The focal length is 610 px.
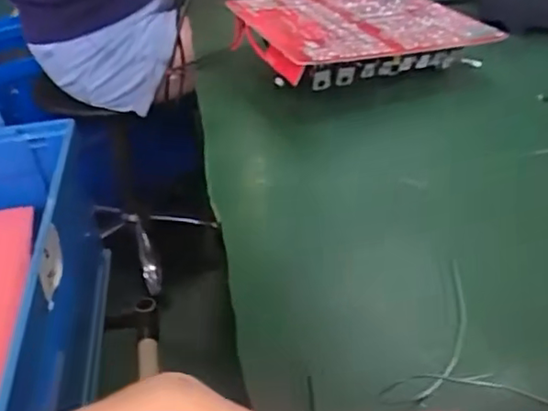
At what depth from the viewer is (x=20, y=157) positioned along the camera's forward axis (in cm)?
80.7

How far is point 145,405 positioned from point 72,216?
977 millimetres

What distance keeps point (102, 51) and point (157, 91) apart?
12.0 centimetres

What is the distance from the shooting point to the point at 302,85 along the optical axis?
0.515 metres

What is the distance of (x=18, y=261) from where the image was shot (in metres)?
0.794

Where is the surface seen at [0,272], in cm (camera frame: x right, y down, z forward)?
(-36.6, 9.0, 80.2)

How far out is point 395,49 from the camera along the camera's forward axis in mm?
498

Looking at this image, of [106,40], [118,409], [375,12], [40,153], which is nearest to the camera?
[118,409]

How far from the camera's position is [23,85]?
1.389 meters

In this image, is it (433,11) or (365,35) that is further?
(433,11)

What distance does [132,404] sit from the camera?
6.01 inches

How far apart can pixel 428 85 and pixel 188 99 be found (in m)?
0.840

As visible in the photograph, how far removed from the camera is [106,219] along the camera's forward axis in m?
1.517

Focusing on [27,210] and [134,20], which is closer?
[27,210]

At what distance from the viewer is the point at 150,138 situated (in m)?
1.445

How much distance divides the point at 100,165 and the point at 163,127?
0.779ft

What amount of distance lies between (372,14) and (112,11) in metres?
0.642

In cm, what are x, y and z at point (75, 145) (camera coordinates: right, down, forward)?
(-32.8, -9.9, 99.7)

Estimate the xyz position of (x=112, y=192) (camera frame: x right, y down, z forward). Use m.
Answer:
(-0.421, -0.035, 1.572)

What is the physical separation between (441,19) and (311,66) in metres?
0.168

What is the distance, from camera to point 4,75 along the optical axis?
1408 millimetres

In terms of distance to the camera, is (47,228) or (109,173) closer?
(47,228)

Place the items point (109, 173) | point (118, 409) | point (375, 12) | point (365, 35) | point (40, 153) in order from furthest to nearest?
1. point (109, 173)
2. point (40, 153)
3. point (375, 12)
4. point (365, 35)
5. point (118, 409)
